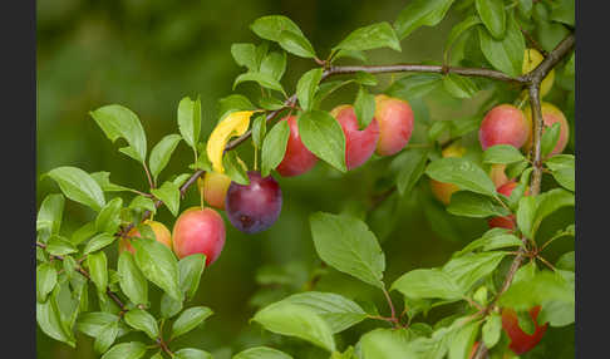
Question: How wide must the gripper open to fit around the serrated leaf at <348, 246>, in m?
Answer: roughly 0.029 meters

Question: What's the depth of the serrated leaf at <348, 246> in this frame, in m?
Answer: roughly 0.533 meters

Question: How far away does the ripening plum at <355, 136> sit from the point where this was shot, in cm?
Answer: roughly 53.3 centimeters

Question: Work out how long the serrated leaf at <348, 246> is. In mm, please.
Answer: roughly 54 millimeters

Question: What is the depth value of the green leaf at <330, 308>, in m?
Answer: roughly 0.499 meters

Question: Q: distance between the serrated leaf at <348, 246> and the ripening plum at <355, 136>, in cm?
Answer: roughly 5.9 centimeters

